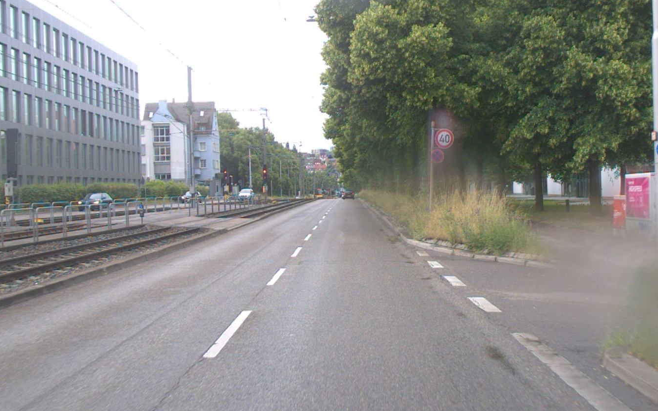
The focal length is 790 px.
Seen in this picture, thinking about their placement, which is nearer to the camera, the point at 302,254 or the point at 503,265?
the point at 503,265

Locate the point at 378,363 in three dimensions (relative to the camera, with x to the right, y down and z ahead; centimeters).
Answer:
(45, 137, 723)

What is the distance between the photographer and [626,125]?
1093 inches

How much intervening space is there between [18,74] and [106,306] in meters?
65.9

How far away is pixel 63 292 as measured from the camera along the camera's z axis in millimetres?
12475

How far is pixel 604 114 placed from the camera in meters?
28.1

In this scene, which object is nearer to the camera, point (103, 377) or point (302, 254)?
point (103, 377)

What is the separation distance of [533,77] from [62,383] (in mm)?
25517

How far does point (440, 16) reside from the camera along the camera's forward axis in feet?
94.4

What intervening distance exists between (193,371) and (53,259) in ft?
47.2

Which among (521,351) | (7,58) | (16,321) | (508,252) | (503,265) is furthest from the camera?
(7,58)

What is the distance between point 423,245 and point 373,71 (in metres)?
7.71

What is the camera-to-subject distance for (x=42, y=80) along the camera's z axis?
76284mm

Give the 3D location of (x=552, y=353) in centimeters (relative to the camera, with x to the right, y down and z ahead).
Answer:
(214, 135, 755)

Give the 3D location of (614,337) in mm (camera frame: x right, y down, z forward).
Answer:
(2692, 1187, 7400)

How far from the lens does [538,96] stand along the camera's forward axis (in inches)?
1153

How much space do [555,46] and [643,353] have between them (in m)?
23.2

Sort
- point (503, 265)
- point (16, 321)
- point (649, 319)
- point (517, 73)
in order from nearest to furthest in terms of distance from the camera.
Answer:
point (649, 319) < point (16, 321) < point (503, 265) < point (517, 73)

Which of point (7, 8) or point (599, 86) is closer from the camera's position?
point (599, 86)

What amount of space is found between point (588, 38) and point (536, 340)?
22.8 metres

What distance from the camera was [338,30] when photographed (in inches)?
1180

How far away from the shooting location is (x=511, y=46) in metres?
31.0

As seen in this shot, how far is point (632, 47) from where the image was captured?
28.8 metres
